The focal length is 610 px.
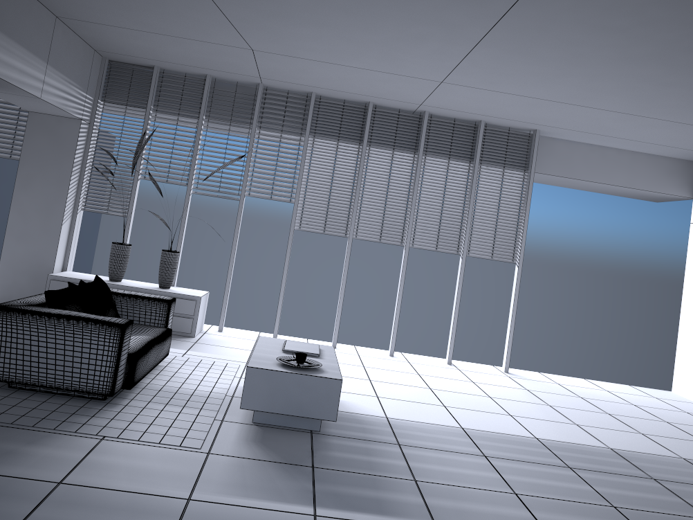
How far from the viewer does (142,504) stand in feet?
9.52

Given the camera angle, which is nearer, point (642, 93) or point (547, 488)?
point (547, 488)

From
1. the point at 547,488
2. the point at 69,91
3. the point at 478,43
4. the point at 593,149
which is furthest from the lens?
the point at 593,149

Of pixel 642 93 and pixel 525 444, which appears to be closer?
pixel 525 444

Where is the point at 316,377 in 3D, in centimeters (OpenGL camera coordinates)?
(-20, -78, -420)

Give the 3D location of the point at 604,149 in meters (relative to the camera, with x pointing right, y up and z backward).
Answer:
(3.43, 1.46, -8.00)

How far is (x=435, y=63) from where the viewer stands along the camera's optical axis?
5497mm

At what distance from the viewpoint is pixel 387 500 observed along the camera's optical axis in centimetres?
338

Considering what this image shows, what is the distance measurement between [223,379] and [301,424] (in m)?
1.20

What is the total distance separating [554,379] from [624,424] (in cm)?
182

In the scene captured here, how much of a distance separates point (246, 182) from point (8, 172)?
9918 mm

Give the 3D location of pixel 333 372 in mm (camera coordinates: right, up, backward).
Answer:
(-90, -781, -4403)

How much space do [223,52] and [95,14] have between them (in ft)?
4.18

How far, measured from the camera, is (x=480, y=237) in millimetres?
7729

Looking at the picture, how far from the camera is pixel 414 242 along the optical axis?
302 inches

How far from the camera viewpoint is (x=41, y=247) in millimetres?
6973

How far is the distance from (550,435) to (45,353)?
3.87m

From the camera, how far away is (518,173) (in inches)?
304

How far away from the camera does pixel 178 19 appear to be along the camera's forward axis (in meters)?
5.33

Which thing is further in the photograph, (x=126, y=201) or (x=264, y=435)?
(x=126, y=201)

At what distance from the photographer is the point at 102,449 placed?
3442 millimetres

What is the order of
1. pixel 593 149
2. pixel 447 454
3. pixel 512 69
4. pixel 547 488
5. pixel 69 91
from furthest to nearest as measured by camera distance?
pixel 593 149
pixel 69 91
pixel 512 69
pixel 447 454
pixel 547 488

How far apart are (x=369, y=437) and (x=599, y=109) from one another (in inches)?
164
